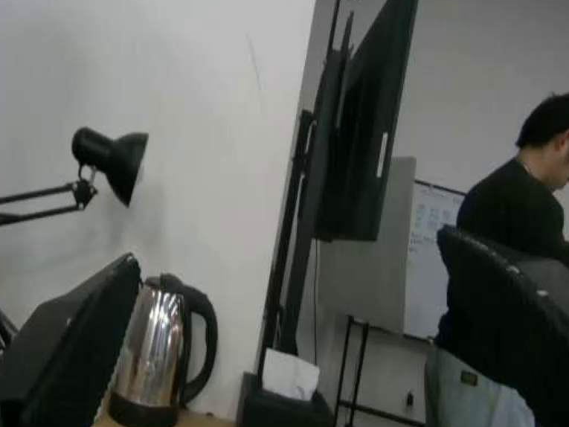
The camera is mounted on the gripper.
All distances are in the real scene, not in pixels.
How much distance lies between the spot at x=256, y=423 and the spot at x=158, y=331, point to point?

9.7 in

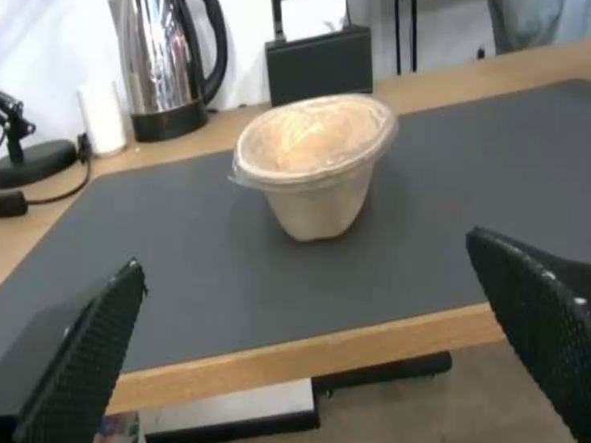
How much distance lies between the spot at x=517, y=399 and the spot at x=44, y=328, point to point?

59.3 in

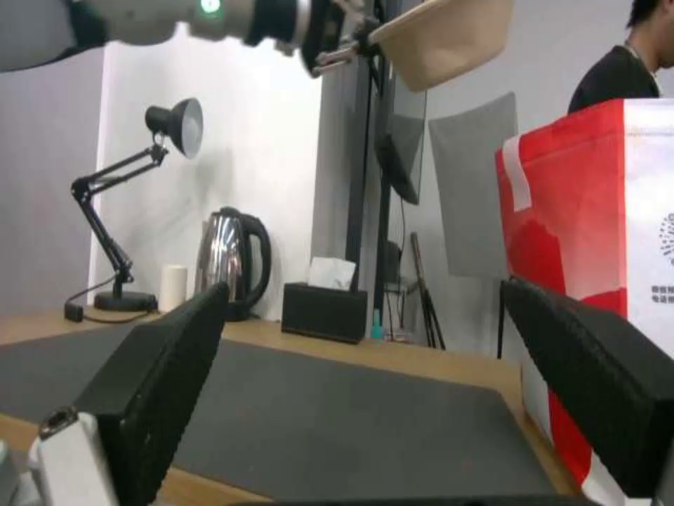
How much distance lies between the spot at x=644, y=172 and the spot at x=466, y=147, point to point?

57.5 in

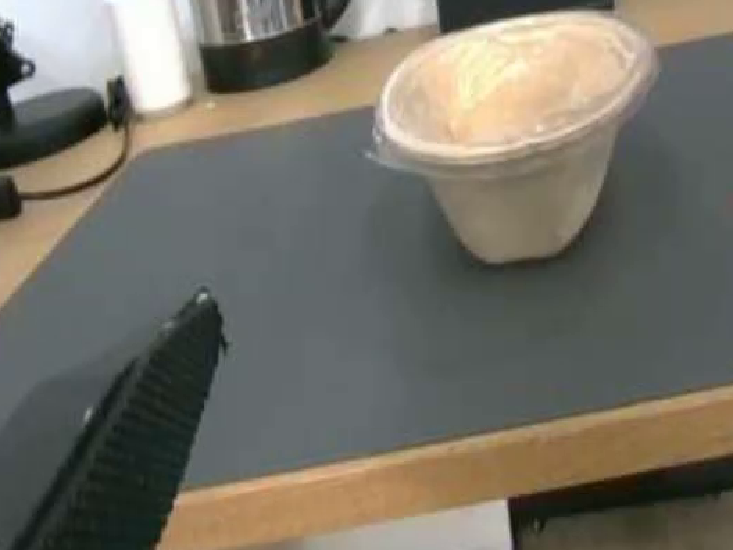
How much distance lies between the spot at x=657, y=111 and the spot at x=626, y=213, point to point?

5.2 in

